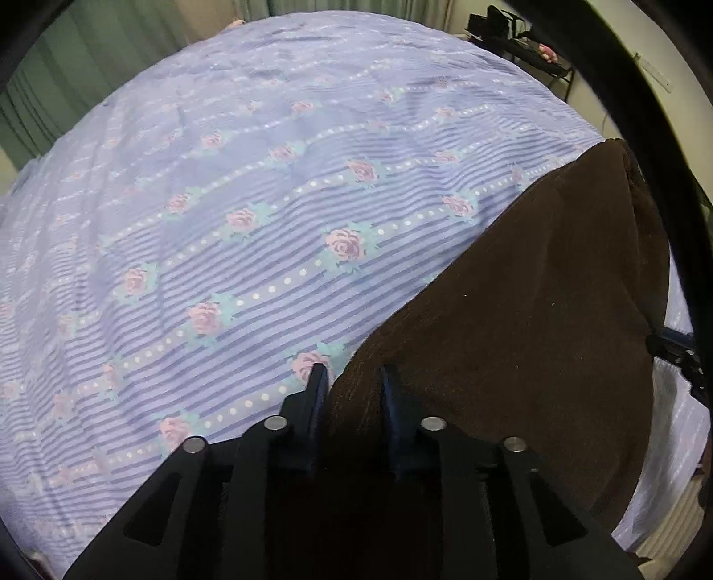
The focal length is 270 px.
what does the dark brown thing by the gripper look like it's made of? It looks like soft fabric.
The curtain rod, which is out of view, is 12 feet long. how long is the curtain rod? 12 feet
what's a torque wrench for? It tightens a bolt or nut to a set torque.
What's the depth of pixel [289, 71] in this frame, in inches? Round it. Say it as you would aloud. Ten inches.
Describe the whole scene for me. A black gripper is at a dark brown cloth lying on a bed with a striped, rose-patterned cover. Greenish curtains hang at the back, and some dark items sit on a stand or chair in the top right corner.
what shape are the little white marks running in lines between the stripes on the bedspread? Round dots
